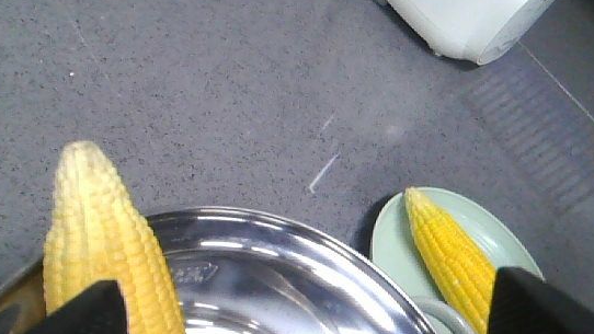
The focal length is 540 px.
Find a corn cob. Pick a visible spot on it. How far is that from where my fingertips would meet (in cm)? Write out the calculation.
Where the fingertips would meet: pixel (309, 308), depth ≈ 12.0 cm
Corn cob: pixel (459, 267), depth ≈ 44.6 cm
Forward = object depth - fingertip depth = 44.6 - 12.0 = 32.6 cm
Right of the fingertips ≈ 12.4 cm
Down from the fingertips ≈ 4.7 cm
Total distance = √(forward² + right² + down²) = √(32.6² + 12.4² + 4.7²) = 35.2 cm
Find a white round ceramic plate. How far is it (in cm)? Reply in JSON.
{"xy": [393, 251], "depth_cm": 48.0}
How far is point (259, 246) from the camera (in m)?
0.270
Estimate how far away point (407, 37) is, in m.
0.725
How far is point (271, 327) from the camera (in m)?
0.300
